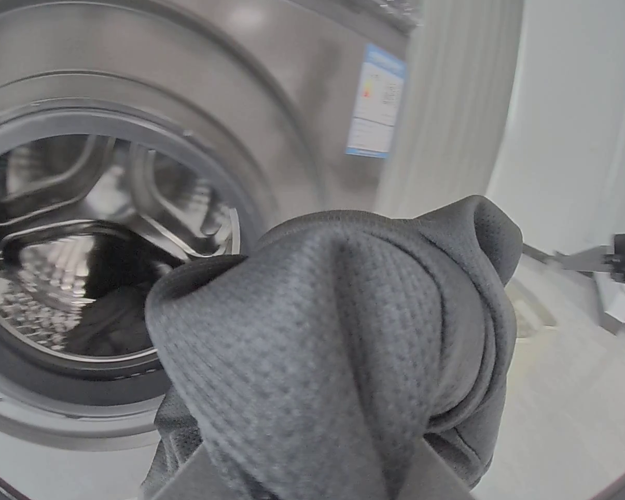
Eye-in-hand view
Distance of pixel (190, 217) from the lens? around 49.3 centimetres
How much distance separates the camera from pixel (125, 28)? around 10.7 centimetres
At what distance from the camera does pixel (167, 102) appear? around 14.9 centimetres
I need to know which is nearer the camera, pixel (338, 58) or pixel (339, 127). pixel (338, 58)
